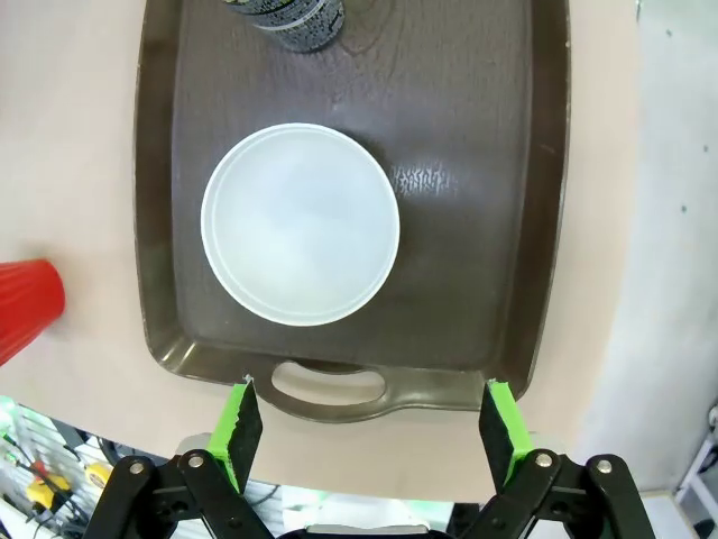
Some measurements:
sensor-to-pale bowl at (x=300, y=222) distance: 266 millimetres
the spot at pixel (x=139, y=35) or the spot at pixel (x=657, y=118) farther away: the spot at pixel (x=657, y=118)
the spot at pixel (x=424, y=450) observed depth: 318 millimetres
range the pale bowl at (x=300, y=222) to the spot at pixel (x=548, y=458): 213 millimetres
